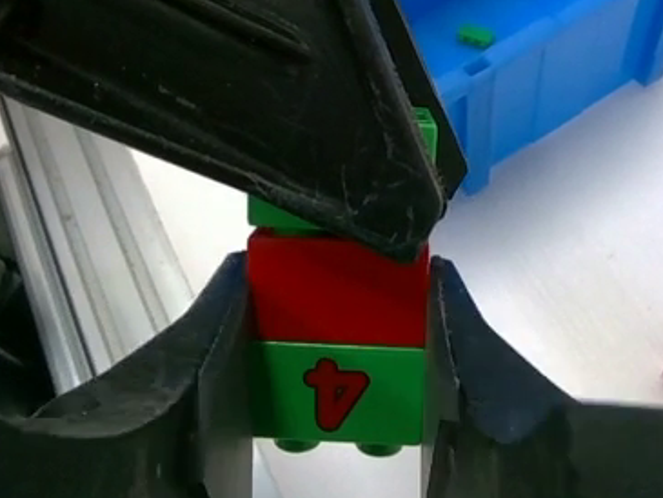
Could you tell me how far apart the surface at <349, 126> and the surface at <302, 337> really are?
1: 4 cm
2: 12 cm
3: 8 cm
4: 6 cm
Answer:
1
If I'm looking through this camera, how far away is the surface at <273, 484>?
1: 7 cm
2: 25 cm
3: 11 cm
4: 16 cm
Answer:
3
Along the viewing direction, how far away is the surface at <524, 106>?
1: 23 cm
2: 38 cm
Answer:
2
Find the depth of the surface at <142, 46>.
1: 21 cm
2: 11 cm
Answer:
2
camera to the surface at <302, 337> distance pls
1: 13 cm
2: 6 cm
Answer:
1
Let me know the depth of the surface at <91, 15>.
1: 7 cm
2: 4 cm
3: 11 cm
4: 18 cm
Answer:
3
How much distance lies between the surface at <524, 106> and the surface at <142, 46>, point to point?
1: 8 cm
2: 13 cm
3: 31 cm
4: 20 cm
Answer:
3
Quick one: depth of the surface at <456, 108>?
1: 73 cm
2: 16 cm
3: 34 cm
Answer:
3
